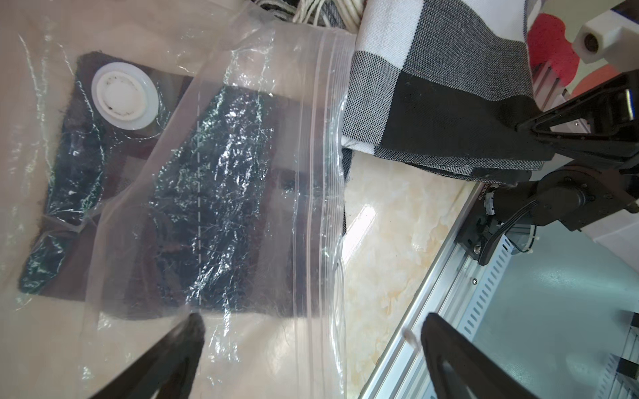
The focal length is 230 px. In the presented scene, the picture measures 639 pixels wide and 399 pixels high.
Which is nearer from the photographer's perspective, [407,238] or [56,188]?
[56,188]

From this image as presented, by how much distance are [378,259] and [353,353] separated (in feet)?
0.404

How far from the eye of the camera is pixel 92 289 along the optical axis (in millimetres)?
219

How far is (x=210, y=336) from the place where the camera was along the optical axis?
0.236 metres

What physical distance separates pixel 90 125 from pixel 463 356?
33.6 centimetres

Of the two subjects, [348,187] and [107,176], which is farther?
[348,187]

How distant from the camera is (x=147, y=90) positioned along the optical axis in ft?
0.731

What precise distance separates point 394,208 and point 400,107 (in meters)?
0.162

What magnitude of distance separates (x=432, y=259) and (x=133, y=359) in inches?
15.52

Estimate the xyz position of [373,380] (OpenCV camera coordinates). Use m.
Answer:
(0.075, 0.236, 0.319)

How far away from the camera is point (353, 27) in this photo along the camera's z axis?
0.217 meters

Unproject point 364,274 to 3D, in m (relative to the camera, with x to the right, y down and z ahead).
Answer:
(0.063, 0.098, 0.319)

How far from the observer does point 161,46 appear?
24.4cm

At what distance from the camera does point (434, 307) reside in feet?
1.161

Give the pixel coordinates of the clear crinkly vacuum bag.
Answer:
(261, 173)

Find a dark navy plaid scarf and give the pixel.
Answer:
(213, 194)

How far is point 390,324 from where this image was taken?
329mm

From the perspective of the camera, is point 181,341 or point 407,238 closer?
point 181,341

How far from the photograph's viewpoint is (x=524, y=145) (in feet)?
0.751
